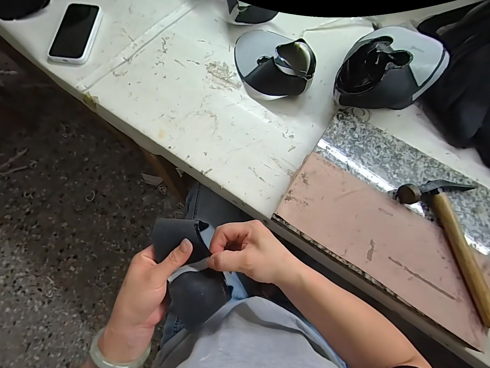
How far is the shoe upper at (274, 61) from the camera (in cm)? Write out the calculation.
Edges: (234, 63), (316, 63)
True size parallel to the image plane ≈ 17.9 cm
Size in pixels = 316 - 234 = 82 px
Focal length ≈ 230 px
Distance = focal length × true size / size in pixels = 230 × 17.9 / 82 = 50.2 cm
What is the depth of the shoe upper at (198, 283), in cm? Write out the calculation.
Edges: (163, 218), (194, 329)
True size parallel to the image plane ≈ 14.7 cm
Size in pixels = √((194 - 163)² + (329 - 218)²) = 115 px
Distance = focal length × true size / size in pixels = 230 × 14.7 / 115 = 29.4 cm
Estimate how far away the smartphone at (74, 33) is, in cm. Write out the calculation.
Edges: (85, 4), (65, 63)
True size parallel to the image plane ≈ 14.2 cm
Size in pixels = √((85 - 65)² + (63 - 4)²) = 62 px
Distance = focal length × true size / size in pixels = 230 × 14.2 / 62 = 52.7 cm
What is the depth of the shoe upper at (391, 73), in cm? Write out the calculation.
Edges: (339, 67), (446, 67)
True size parallel to the image plane ≈ 22.1 cm
Size in pixels = 446 - 339 = 107 px
Distance = focal length × true size / size in pixels = 230 × 22.1 / 107 = 47.5 cm
